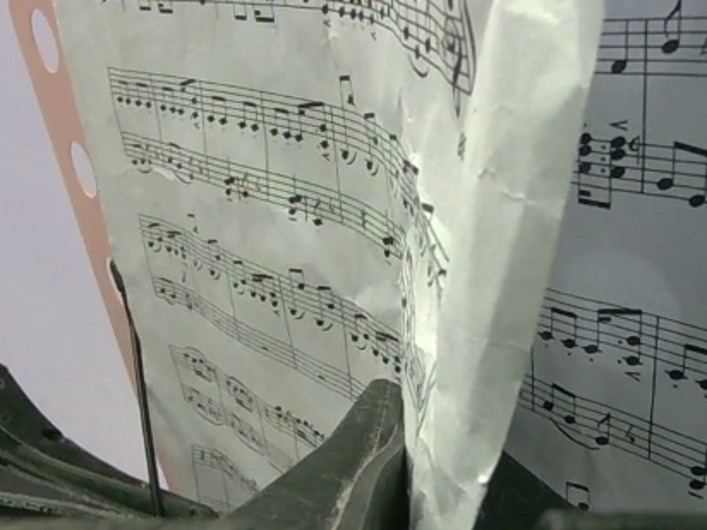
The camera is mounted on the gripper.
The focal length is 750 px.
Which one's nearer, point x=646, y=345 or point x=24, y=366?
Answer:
point x=646, y=345
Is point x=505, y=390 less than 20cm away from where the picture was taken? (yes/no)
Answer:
yes
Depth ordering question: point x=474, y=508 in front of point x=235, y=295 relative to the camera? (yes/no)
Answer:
yes
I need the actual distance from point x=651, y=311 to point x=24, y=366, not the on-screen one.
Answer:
around 77.8cm
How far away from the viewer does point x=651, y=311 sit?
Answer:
around 12.4cm
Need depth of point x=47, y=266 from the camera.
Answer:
around 79.5cm
